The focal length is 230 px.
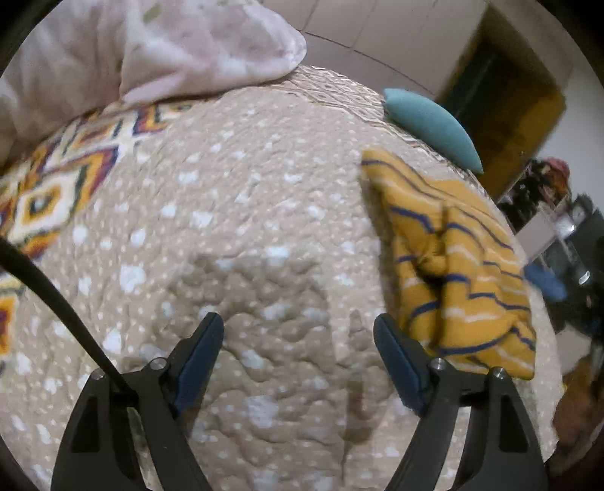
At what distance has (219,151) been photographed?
0.689ft

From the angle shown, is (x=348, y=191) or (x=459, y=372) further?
(x=348, y=191)

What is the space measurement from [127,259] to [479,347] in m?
0.224

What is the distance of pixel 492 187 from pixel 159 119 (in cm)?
304.3

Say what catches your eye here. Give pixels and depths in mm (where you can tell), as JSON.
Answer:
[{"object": "black cable", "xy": [53, 302]}, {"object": "patterned cloth", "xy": [57, 181]}, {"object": "teal cushion", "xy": [430, 125], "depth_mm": 597}, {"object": "beige dotted bedspread", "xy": [234, 212], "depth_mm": 168}]

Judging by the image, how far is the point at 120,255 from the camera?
114 mm

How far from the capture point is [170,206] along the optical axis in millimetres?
150

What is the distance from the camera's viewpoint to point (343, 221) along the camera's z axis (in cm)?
20.9

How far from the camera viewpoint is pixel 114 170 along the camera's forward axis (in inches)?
5.88

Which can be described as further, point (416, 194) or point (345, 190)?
point (345, 190)

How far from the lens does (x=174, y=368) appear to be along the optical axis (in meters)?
0.067

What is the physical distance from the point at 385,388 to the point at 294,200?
6.51 inches

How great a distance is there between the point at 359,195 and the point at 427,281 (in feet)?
0.443

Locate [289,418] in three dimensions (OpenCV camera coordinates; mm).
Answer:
(-5, 83, 97)

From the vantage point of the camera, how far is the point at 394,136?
0.505 meters

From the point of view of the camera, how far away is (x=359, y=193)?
0.827 ft

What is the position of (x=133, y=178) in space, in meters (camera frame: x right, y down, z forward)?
(-0.138, -0.063, 0.152)

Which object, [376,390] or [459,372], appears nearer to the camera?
[459,372]
